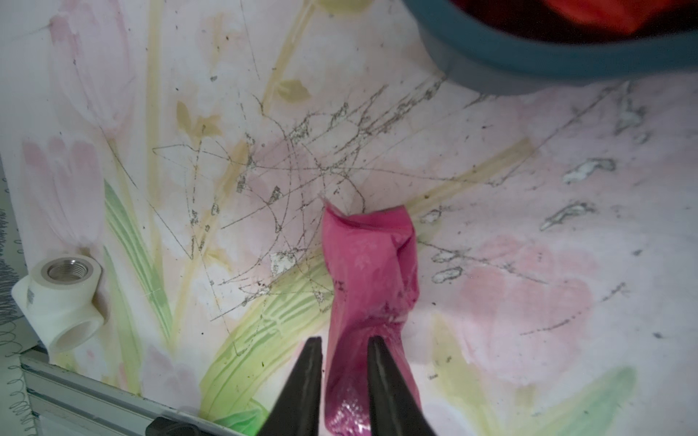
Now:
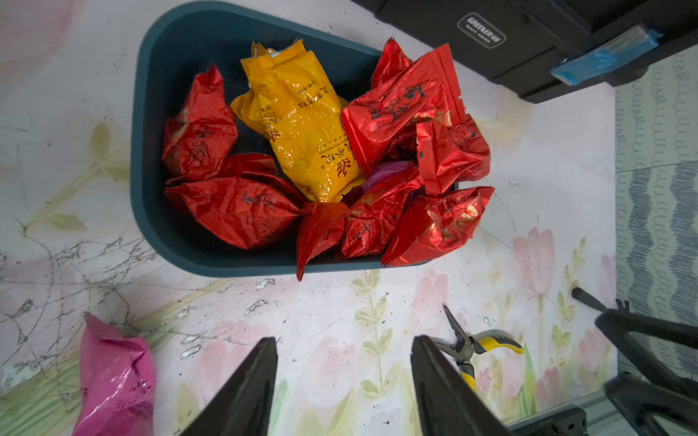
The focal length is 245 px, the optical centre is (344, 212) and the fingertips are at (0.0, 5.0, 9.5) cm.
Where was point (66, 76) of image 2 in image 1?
out of view
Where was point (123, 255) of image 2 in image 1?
[351, 129]
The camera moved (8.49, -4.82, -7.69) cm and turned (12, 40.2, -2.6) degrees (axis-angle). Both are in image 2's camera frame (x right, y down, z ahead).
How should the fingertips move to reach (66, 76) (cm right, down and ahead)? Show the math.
In image 1: out of view, so can't triangulate
Depth by eye ≈ 17.6 cm
Right of the camera ≈ -20.1 cm
Down from the camera ≈ -9.2 cm
From the fingertips = (right, down, depth) − fingertips = (-20.1, -9.2, 17.6) − (0.0, 5.0, 9.5) = (-20.1, -14.2, 8.1) cm
Would closing now pinch that exact spot? no
